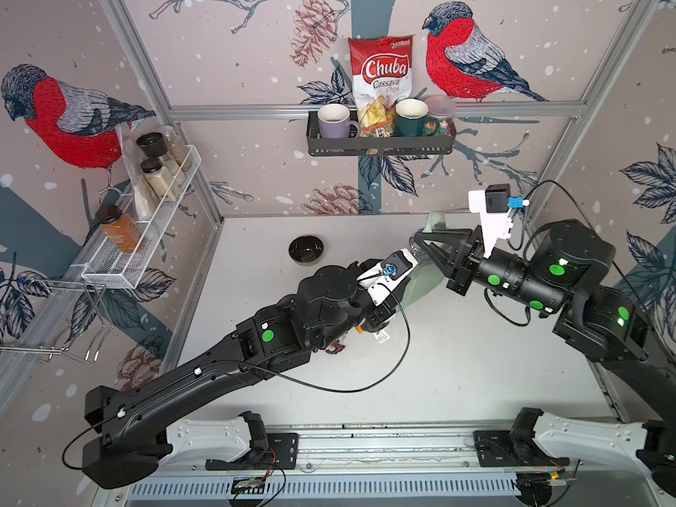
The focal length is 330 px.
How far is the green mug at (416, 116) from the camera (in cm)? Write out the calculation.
Endpoints: (416, 97), (416, 136)
Real size: about 10.1 cm
Apparent size = 136 - 97 = 39 px
Distance = focal length * real size / apparent size = 330 * 10.1 / 39 = 85.5 cm
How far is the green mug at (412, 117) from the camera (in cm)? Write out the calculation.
Endpoints: (394, 117), (431, 117)
Real size: about 9.7 cm
Apparent size = 431 - 394 = 37 px
Distance = focal length * real size / apparent size = 330 * 9.7 / 37 = 86.5 cm
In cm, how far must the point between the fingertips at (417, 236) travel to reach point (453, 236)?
5.9
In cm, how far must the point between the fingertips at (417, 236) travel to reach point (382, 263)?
8.0
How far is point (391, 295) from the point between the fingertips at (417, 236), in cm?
9.9
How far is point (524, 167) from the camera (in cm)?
116.9
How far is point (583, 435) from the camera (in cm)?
55.5
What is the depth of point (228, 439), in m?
0.587
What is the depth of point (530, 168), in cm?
116.6
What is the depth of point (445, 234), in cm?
47.4
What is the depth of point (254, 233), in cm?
120.4
